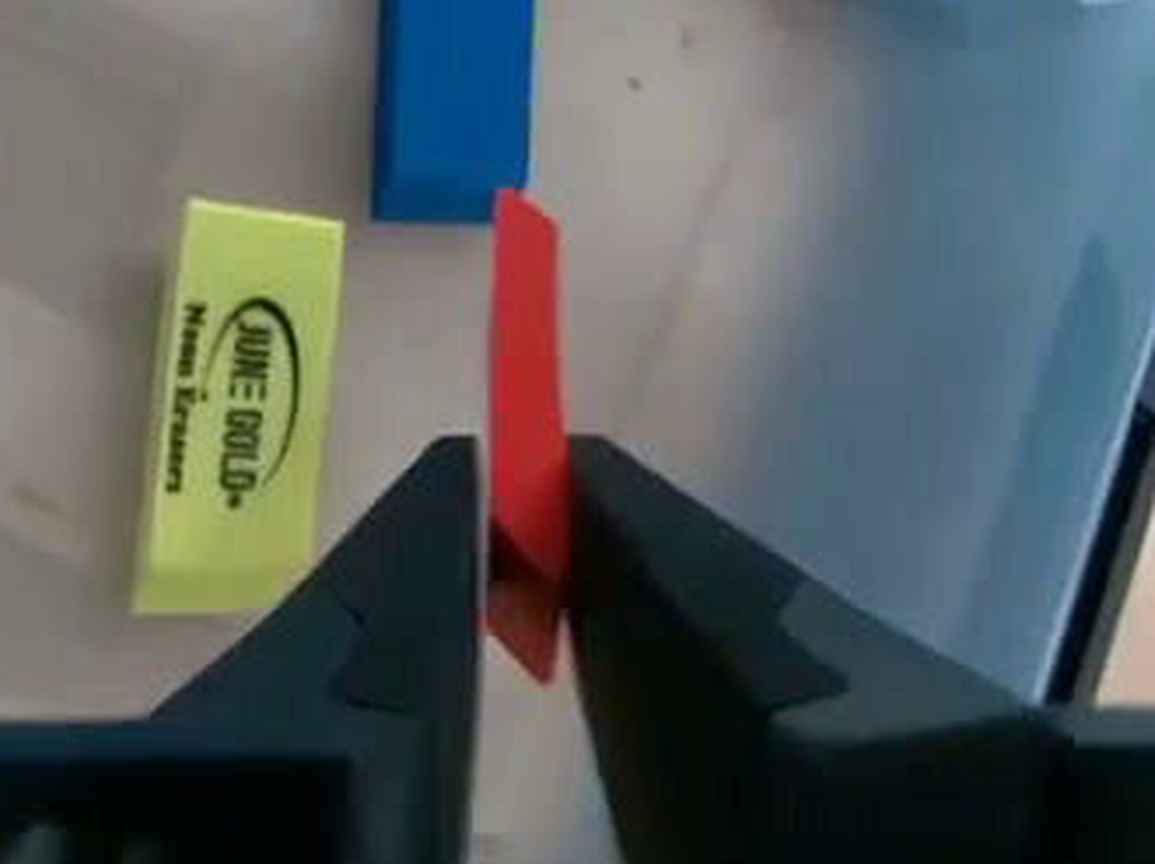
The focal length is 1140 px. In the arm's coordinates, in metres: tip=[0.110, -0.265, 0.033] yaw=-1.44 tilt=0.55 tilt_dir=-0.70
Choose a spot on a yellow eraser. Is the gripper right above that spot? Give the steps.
Yellow eraser: pixel (236, 400)
Going straight down, the gripper lands at: (359, 427)
Error right in the image ≈ -0.019 m
Error up in the image ≈ 0.006 m
Image right, in the arm's axes = (cos(yaw), sin(yaw)) = (cos(-1.44), sin(-1.44)) = (0.130, -0.991)
Image up, in the arm's axes = (-sin(yaw), cos(yaw)) = (0.991, 0.130)
Move = error right × image right + error up × image up = -0.019 × (0.130, -0.991) + 0.006 × (0.991, 0.130) = (0.003, 0.020) m
New position = tip + move = (0.110, -0.265) + (0.003, 0.020) = (0.113, -0.245) m
Distance to move = √(0.003² + 0.020²) = 0.02022 m
Lined up (within 0.02 m)? 0.02022 ≥ 0.02, so no
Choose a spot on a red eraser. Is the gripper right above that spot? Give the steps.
Red eraser: pixel (523, 414)
Going straight down, the gripper lands at: (359, 427)
Error right in the image ≈ -0.007 m, ignoring height (the point only appears right of the landing spot because of the viewpoint)
Error up in the image ≈ 0.008 m
Image right, in the arm's axes = (cos(yaw), sin(yaw)) = (cos(-1.44), sin(-1.44)) = (0.130, -0.991)
Image up, in the arm's axes = (-sin(yaw), cos(yaw)) = (0.991, 0.130)
Move = error right × image right + error up × image up = -0.007 × (0.130, -0.991) + 0.008 × (0.991, 0.130) = (0.007, 0.008) m
New position = tip + move = (0.110, -0.265) + (0.007, 0.008) = (0.117, -0.257) m
Distance to move = √(0.007² + 0.008²) = 0.011 m
Lined up (within 0.02 m)? 0.011 < 0.02, so yes
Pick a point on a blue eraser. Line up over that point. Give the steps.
Blue eraser: pixel (456, 26)
Going straight down, the gripper lands at: (359, 427)
Error right in the image ≈ 0.008 m
Error up in the image ≈ 0.052 m
Image right, in the arm's axes = (cos(yaw), sin(yaw)) = (cos(-1.44), sin(-1.44)) = (0.130, -0.991)
Image up, in the arm's axes = (-sin(yaw), cos(yaw)) = (0.991, 0.130)
Move = error right × image right + error up × image up = 0.008 × (0.130, -0.991) + 0.052 × (0.991, 0.130) = (0.053, -0.001) m
New position = tip + move = (0.110, -0.265) + (0.053, -0.001) = (0.163, -0.266) m
Distance to move = √(0.053² + (-0.001)²) = 0.053 m
Lined up before moving (within 0.02 m)? 0.053 ≥ 0.02, so no
